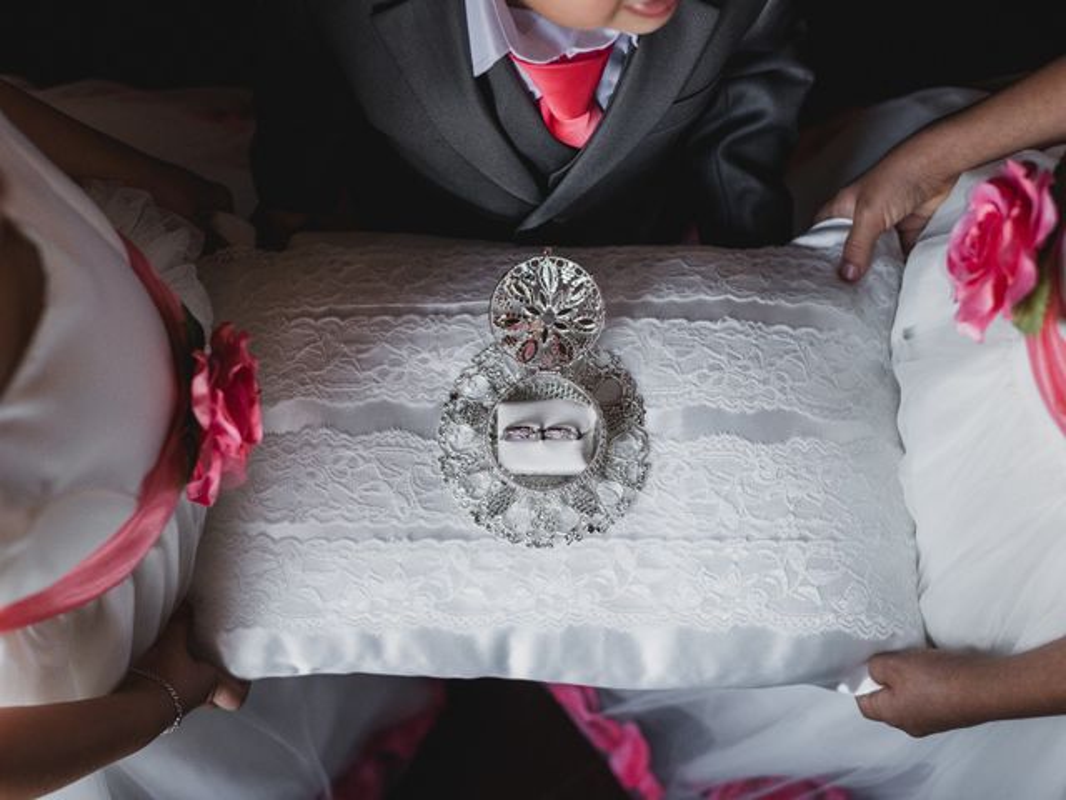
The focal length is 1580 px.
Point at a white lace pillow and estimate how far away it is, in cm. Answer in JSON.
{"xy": [622, 600], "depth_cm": 87.8}
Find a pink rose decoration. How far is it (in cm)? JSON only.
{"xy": [224, 414], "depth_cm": 79.5}
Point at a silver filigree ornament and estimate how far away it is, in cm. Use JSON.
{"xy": [545, 380], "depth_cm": 89.2}
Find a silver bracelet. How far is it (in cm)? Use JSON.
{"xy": [169, 692], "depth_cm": 85.2}
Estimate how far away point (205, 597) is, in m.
0.88
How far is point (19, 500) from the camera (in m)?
0.72
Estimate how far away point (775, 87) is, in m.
0.99
